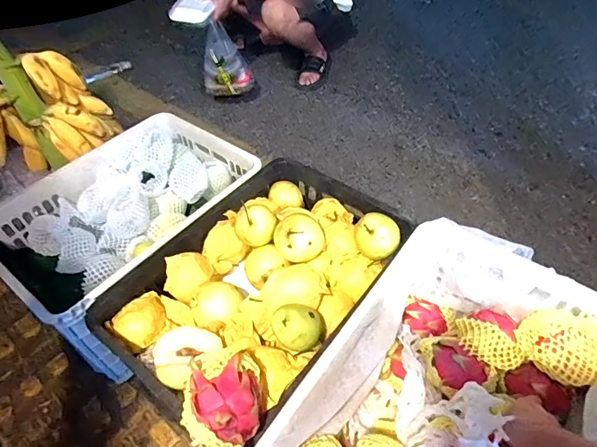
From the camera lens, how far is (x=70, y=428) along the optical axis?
80.5 cm

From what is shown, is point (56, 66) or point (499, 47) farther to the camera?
point (499, 47)

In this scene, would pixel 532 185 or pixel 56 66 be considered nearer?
pixel 56 66

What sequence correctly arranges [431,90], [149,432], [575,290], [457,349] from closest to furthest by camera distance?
[575,290], [457,349], [149,432], [431,90]

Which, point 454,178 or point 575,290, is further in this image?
point 454,178

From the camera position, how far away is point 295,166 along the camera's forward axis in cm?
87.8

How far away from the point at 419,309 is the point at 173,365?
48.5 centimetres

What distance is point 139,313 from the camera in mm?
660

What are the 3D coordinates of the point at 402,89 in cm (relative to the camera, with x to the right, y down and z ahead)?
(47.7, -61.3, 184.9)

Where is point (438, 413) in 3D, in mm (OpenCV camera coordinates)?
(213, 288, 614)

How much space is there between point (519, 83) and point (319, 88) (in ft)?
2.992

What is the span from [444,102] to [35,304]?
65.80 inches

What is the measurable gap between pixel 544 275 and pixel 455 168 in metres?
0.876

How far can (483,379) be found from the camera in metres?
0.647

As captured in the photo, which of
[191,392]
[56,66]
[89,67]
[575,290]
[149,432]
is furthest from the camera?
[89,67]

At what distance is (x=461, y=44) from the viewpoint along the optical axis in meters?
2.169

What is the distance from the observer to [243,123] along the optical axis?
1688 millimetres

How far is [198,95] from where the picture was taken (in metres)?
1.879

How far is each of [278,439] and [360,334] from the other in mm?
190

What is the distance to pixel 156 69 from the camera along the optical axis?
6.865 ft

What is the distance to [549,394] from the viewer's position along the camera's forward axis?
0.627 metres

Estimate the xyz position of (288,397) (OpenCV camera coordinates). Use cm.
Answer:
(-1.4, 23.2, 53.7)

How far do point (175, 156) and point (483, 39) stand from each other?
1947 mm
